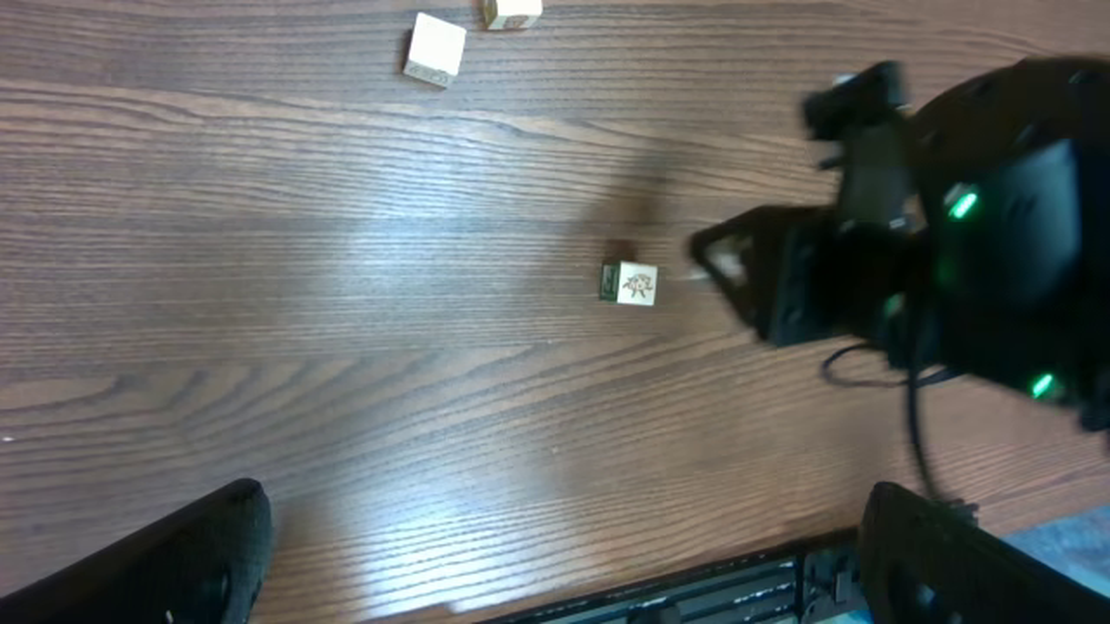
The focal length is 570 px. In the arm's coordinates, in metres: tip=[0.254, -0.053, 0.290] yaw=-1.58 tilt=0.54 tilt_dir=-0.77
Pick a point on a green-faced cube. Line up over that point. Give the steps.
Green-faced cube: at (630, 278)
Going straight down, the gripper lands at: (383, 331)
Offset right in the image ~ 0.167 m
Offset up in the image ~ 0.036 m
Image right, in the arm's axes = (cos(yaw), sin(yaw)) = (cos(-1.58), sin(-1.58)) = (-0.009, -1.000)
Image up, in the arm's axes = (-sin(yaw), cos(yaw)) = (1.000, -0.009)
Move = offset right * image right + offset up * image up = 0.167 * (-0.009, -1.000) + 0.036 * (1.000, -0.009) = (0.034, -0.167) m
Target = tip + move = (0.254, -0.053) + (0.034, -0.167) = (0.288, -0.220) m
Length of the move = sqrt(0.034**2 + (-0.167)**2) = 0.170 m
Lined up before moving (within 0.02 m)? 0.170 >= 0.02, so no
